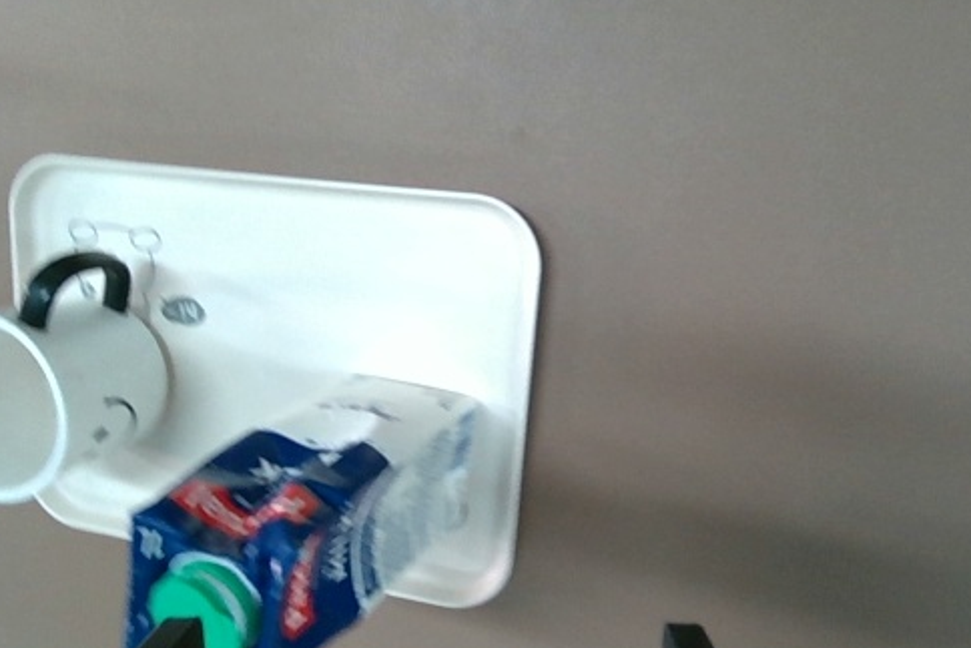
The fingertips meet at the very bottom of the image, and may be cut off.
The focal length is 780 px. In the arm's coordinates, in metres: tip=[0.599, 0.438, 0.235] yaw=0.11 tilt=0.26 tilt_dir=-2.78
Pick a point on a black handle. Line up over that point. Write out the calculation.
Black handle: pixel (43, 285)
Spot straight below the gripper: (586, 394)
Offset right in the picture ≈ -0.252 m
Offset up in the picture ≈ 0.059 m
Picture right, in the arm's axes = (cos(yaw), sin(yaw)) = (cos(0.11), sin(0.11)) = (0.994, 0.110)
Picture up, in the arm's axes = (-sin(yaw), cos(yaw)) = (-0.110, 0.994)
Move = offset right · picture right + offset up · picture up = -0.252 · (0.994, 0.110) + 0.059 · (-0.110, 0.994) = (-0.257, 0.031) m
Target = tip + move = (0.599, 0.438) + (-0.257, 0.031) = (0.342, 0.469) m
Length of the move = √((-0.257)² + 0.031²) = 0.259 m
Lined up to begin with (within 0.02 m)? 0.259 ≥ 0.02, so no
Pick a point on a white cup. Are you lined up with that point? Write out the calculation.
White cup: pixel (21, 396)
Spot straight below the gripper: (586, 394)
Offset right in the picture ≈ -0.308 m
Offset up in the picture ≈ -0.005 m
Picture right, in the arm's axes = (cos(yaw), sin(yaw)) = (cos(0.11), sin(0.11)) = (0.994, 0.110)
Picture up, in the arm's axes = (-sin(yaw), cos(yaw)) = (-0.110, 0.994)
Move = offset right · picture right + offset up · picture up = -0.308 · (0.994, 0.110) + (-0.005) · (-0.110, 0.994) = (-0.306, -0.039) m
Target = tip + move = (0.599, 0.438) + (-0.306, -0.039) = (0.293, 0.399) m
Length of the move = √((-0.306)² + (-0.039)²) = 0.308 m
Lined up (within 0.02 m)? 0.308 ≥ 0.02, so no
